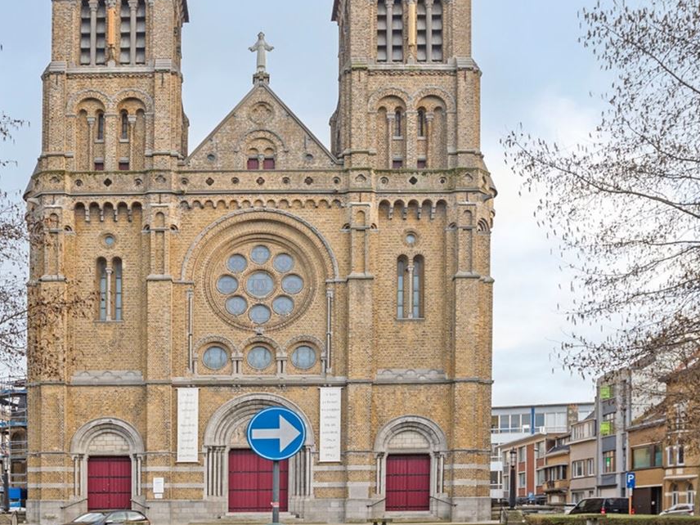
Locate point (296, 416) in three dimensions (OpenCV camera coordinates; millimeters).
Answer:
(-611, 1737, 15728)

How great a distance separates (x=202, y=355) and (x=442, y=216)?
11.3m

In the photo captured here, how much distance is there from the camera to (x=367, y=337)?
184ft

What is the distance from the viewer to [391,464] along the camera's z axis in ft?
186

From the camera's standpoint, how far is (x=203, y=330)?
5673cm

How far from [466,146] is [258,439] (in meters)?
43.0

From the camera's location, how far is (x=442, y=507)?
182 ft

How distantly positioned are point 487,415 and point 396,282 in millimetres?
6425

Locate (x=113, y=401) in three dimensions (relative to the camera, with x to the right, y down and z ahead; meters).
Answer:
(-9.59, 5.65, 55.91)

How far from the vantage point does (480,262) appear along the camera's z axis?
56333mm

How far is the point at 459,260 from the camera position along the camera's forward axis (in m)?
56.1

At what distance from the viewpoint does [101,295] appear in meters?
55.9

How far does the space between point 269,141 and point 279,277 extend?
5804mm

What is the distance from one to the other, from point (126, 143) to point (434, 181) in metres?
13.0

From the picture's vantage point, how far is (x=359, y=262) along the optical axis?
56.2 meters

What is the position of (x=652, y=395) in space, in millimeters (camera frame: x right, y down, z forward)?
(6848, 3006, 32317)

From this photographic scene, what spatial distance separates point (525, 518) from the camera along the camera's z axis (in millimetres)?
50177

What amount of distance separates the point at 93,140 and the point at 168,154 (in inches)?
136
